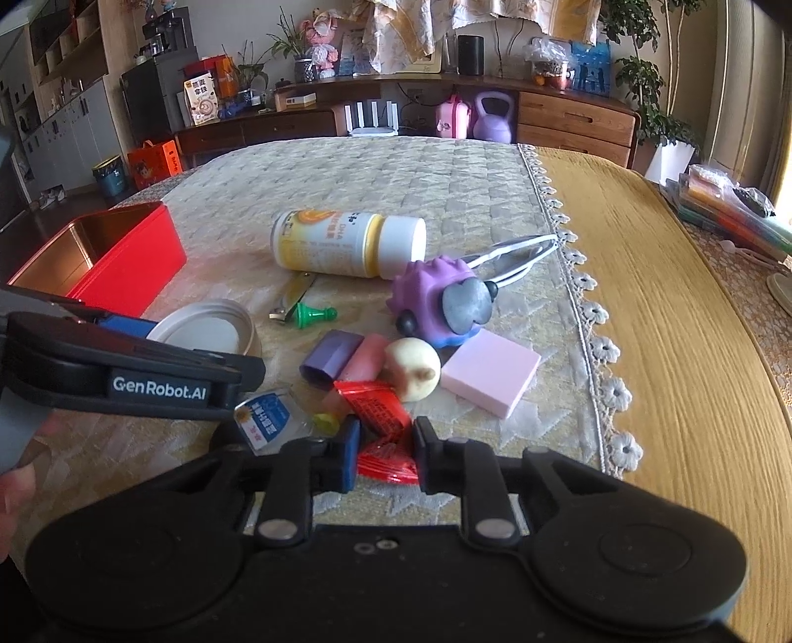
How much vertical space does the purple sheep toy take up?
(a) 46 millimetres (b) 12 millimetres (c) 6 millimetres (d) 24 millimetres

(a)

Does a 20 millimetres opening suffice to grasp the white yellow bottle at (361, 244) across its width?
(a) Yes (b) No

(b)

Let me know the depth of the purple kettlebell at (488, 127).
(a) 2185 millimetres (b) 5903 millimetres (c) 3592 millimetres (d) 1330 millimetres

(d)

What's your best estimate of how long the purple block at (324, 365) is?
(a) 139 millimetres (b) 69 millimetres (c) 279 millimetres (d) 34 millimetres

(d)

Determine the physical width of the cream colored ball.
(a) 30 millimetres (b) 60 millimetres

(a)

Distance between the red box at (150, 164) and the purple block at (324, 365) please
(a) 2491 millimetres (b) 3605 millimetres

(a)

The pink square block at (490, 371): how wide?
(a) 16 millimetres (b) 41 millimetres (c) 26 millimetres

(b)

